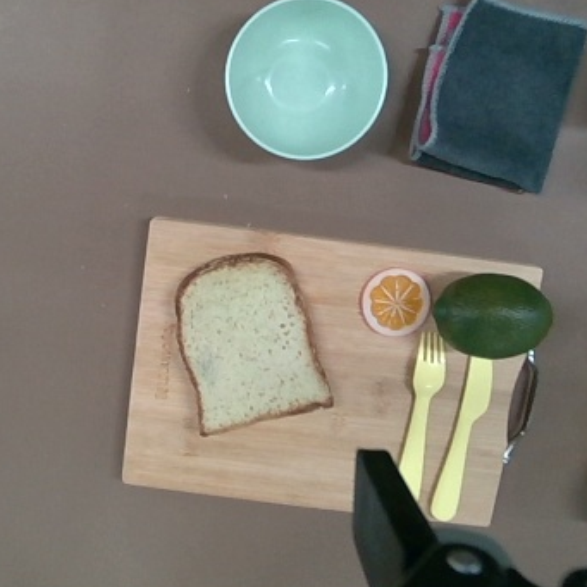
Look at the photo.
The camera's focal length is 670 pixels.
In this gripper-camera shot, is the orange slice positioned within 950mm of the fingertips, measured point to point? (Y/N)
Y
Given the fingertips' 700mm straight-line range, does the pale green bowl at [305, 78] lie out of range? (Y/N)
N
